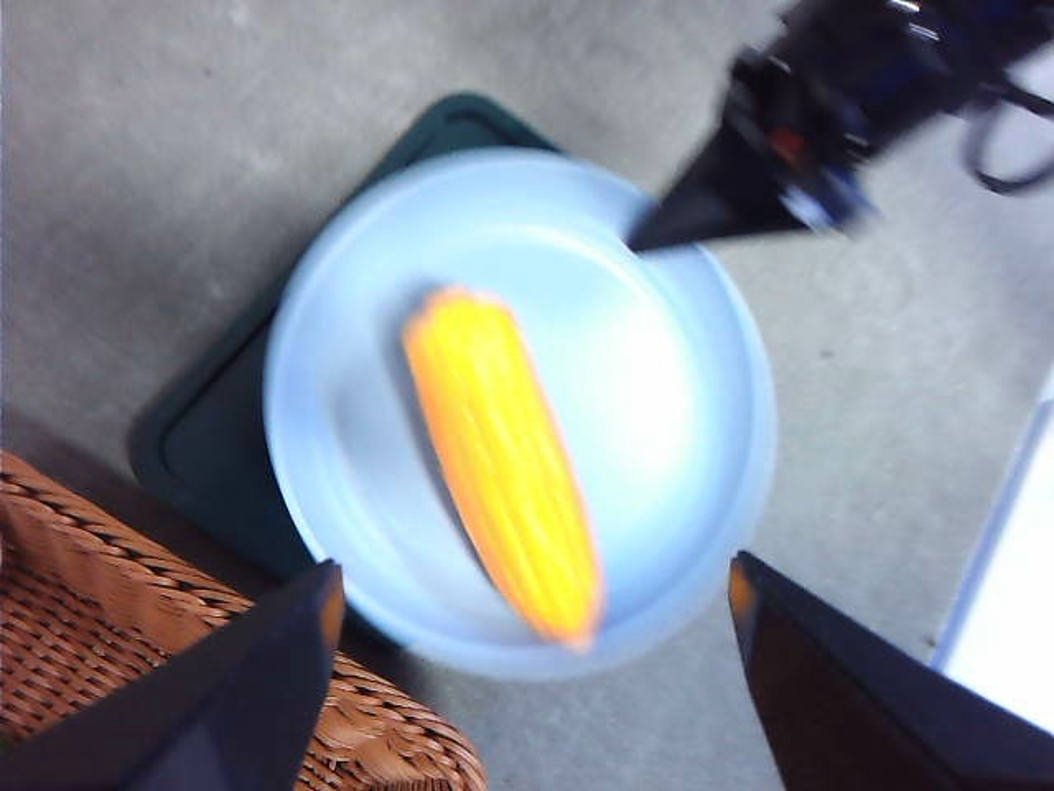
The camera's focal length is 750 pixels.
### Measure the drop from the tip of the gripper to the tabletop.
25.2cm

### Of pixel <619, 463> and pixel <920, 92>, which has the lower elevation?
pixel <619, 463>

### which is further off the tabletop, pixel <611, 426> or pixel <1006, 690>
pixel <611, 426>

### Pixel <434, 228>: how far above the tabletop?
5.3cm

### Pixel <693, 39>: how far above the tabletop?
0.0cm

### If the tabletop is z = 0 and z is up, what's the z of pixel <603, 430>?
4.7cm

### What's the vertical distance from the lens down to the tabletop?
37.6cm

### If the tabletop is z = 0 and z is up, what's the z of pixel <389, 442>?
4.8cm

